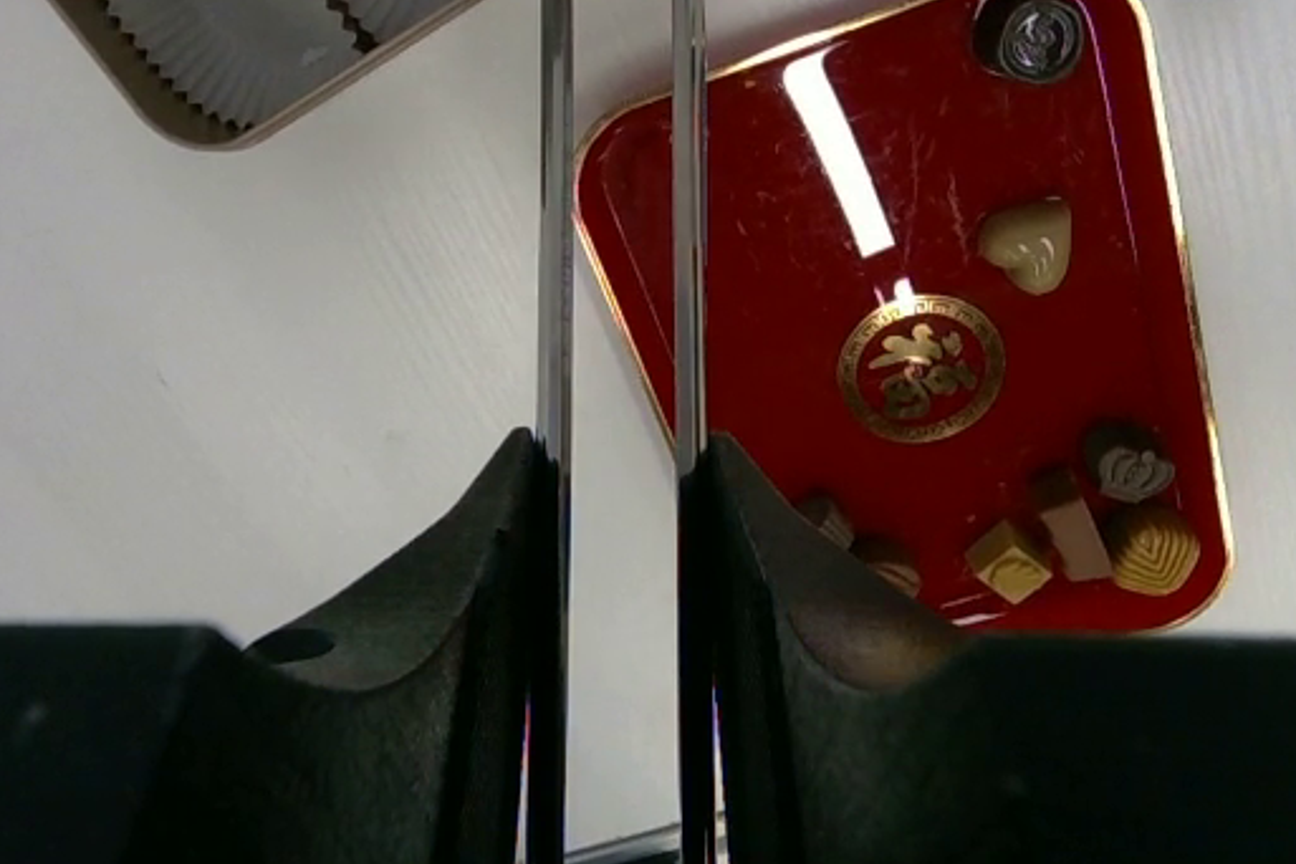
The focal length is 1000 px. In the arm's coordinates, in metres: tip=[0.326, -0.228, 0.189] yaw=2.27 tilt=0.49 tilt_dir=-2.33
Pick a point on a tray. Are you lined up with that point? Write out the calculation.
Tray: pixel (870, 142)
Going straight down, the gripper lands at: (658, 179)
Offset right in the image ≈ 0.064 m
Offset up in the image ≈ 0.013 m
Image right, in the arm's axes = (cos(yaw), sin(yaw)) = (cos(2.27), sin(2.27)) = (-0.644, 0.765)
Image up, in the arm's axes = (-sin(yaw), cos(yaw)) = (-0.765, -0.644)
Move = offset right × image right + offset up × image up = 0.064 × (-0.644, 0.765) + 0.013 × (-0.765, -0.644) = (-0.051, 0.041) m
Goal = tip + move = (0.326, -0.228) + (-0.051, 0.041) = (0.275, -0.187) m
Distance to move = √((-0.051)² + 0.041²) = 0.065 m
Lined up (within 0.02 m)? 0.065 ≥ 0.02, so no
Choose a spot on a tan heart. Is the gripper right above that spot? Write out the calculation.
Tan heart: pixel (1026, 238)
Going straight down, the gripper lands at: (658, 179)
Offset right in the image ≈ 0.113 m
Offset up in the image ≈ -0.014 m
Image right, in the arm's axes = (cos(yaw), sin(yaw)) = (cos(2.27), sin(2.27)) = (-0.644, 0.765)
Image up, in the arm's axes = (-sin(yaw), cos(yaw)) = (-0.765, -0.644)
Move = offset right × image right + offset up × image up = 0.113 × (-0.644, 0.765) + (-0.014) × (-0.765, -0.644) = (-0.062, 0.095) m
Goal = tip + move = (0.326, -0.228) + (-0.062, 0.095) = (0.264, -0.133) m
Distance to move = √((-0.062)² + 0.095²) = 0.113 m
Lined up (within 0.02 m)? 0.113 ≥ 0.02, so no
